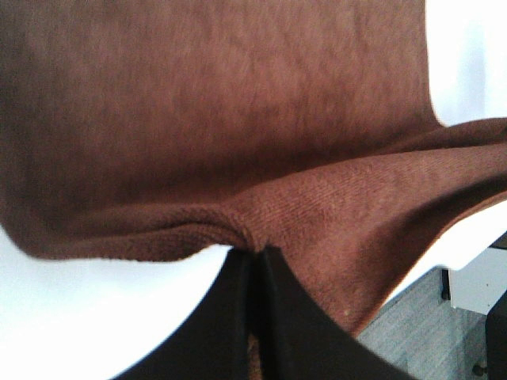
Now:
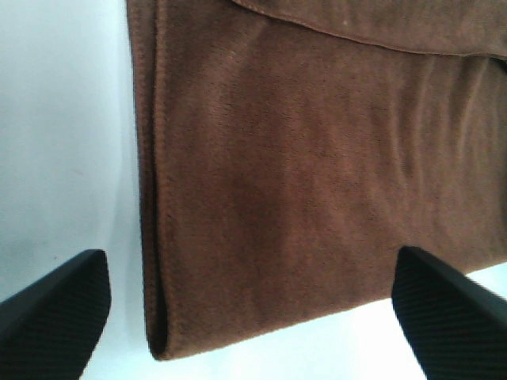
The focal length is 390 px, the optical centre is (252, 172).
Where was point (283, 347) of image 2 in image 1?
out of view
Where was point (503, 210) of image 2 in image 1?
out of view
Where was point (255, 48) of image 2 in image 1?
out of view
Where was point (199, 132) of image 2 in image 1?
out of view
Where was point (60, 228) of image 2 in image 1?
out of view
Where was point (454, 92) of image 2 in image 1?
out of view
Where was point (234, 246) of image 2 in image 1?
out of view
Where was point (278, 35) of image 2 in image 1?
out of view
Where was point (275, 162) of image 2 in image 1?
out of view
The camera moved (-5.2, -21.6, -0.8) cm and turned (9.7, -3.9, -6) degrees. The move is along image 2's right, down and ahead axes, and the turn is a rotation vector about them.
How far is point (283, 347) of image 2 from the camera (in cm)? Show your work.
Match in image 1: out of view, so can't triangulate
Depth by eye ≈ 19.4 cm
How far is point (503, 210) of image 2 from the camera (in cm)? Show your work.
Match in image 1: out of view, so can't triangulate
Depth by eye ≈ 33.5 cm
